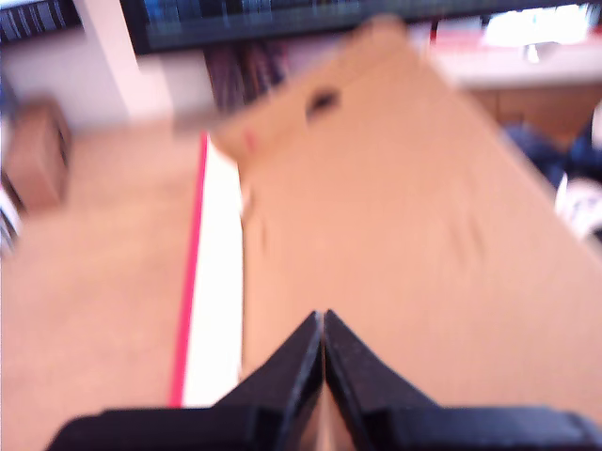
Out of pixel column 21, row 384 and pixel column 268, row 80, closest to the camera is pixel column 21, row 384.
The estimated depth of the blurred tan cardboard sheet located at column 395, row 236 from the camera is 251 millimeters.
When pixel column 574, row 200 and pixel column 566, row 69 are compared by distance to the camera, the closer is pixel column 574, row 200.
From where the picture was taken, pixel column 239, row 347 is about 266 millimeters away.
